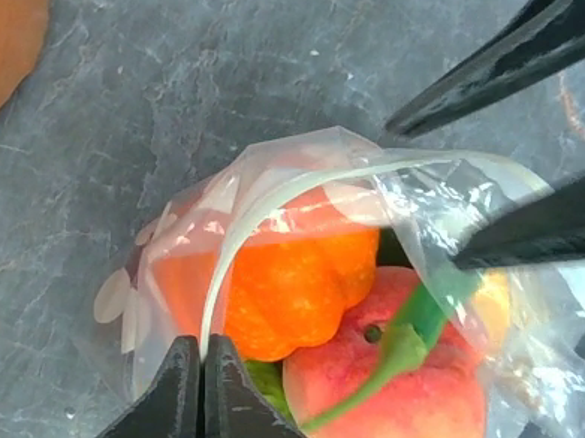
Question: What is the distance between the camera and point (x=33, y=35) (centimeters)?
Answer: Close to 30.8 centimeters.

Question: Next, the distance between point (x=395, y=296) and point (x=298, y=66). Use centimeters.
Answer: They're about 20.2 centimeters apart.

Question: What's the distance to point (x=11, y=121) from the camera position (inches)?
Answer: I'd say 13.4 inches.

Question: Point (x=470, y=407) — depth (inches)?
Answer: I'd say 8.1 inches.

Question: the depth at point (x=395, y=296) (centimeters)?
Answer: Approximately 20.8 centimeters.

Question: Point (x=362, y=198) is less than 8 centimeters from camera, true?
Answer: no

